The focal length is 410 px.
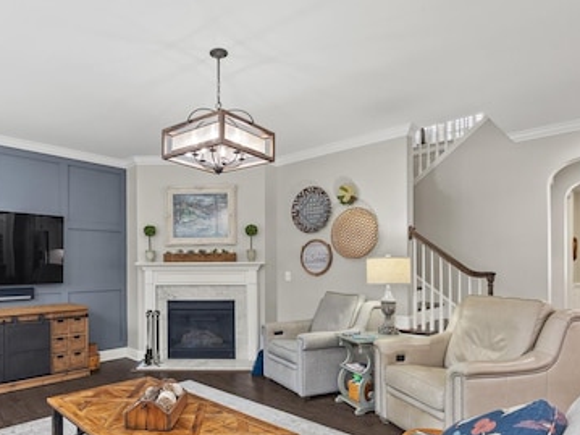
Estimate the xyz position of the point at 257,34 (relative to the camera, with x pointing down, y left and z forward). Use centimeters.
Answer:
(-104, 22, 253)

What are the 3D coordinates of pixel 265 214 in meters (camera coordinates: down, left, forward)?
(-0.01, 0.34, 5.13)

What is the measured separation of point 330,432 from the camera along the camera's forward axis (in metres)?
2.76

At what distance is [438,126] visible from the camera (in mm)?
5045

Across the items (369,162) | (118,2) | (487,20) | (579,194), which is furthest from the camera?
(579,194)

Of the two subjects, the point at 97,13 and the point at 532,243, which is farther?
the point at 532,243

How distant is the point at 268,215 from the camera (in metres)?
5.20

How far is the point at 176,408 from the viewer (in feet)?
5.79

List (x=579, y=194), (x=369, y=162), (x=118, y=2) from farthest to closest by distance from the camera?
1. (x=579, y=194)
2. (x=369, y=162)
3. (x=118, y=2)

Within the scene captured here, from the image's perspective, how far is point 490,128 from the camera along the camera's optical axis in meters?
5.26

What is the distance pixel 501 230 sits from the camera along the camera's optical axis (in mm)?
5124

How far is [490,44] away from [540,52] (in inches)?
15.6

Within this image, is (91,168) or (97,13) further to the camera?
(91,168)

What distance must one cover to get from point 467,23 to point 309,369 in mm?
2673

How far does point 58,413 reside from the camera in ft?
6.59

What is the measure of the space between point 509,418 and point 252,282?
13.2 feet

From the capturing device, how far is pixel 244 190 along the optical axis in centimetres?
510

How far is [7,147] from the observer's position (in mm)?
4024

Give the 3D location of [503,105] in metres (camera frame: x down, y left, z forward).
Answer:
(-0.91, -1.76, 4.04)

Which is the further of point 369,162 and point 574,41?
point 369,162

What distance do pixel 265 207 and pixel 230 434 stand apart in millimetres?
3607

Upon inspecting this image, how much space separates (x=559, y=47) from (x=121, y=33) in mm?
2690

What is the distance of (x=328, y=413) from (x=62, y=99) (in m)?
3.28
